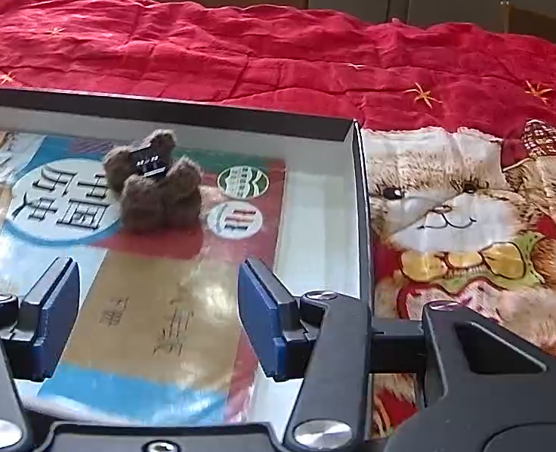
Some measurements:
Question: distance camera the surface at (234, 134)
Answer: About 34.0cm

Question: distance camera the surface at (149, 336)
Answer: About 24.1cm

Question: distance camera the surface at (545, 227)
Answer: About 32.6cm

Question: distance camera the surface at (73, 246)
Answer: About 27.6cm

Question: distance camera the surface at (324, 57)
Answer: About 49.0cm

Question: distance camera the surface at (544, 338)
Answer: About 25.9cm

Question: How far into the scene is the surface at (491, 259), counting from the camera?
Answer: About 29.8cm

